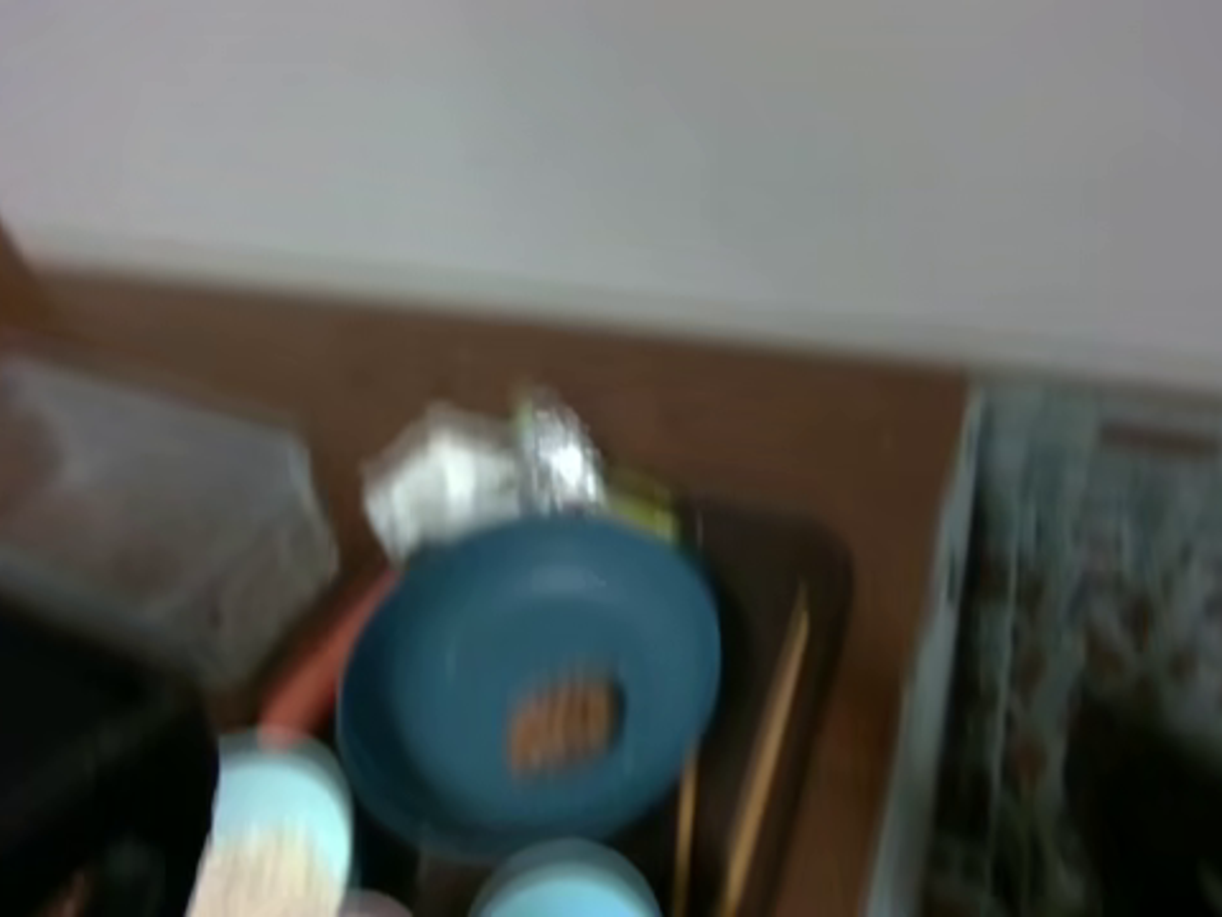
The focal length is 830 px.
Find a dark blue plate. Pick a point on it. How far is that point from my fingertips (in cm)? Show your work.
Where the fingertips would meet: pixel (644, 758), depth ≈ 9.5 cm
Dark blue plate: pixel (561, 597), depth ≈ 50.3 cm
Ahead = object depth - fingertip depth = 50.3 - 9.5 = 40.8 cm
Right of the fingertips ≈ -5.1 cm
Down from the fingertips ≈ 5.2 cm
Distance = √(ahead² + right² + down²) = √(40.8² + (-5.1)² + 5.2²) = 41.4 cm
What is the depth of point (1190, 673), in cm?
41.8
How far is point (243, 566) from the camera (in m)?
0.470
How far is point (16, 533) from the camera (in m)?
0.600
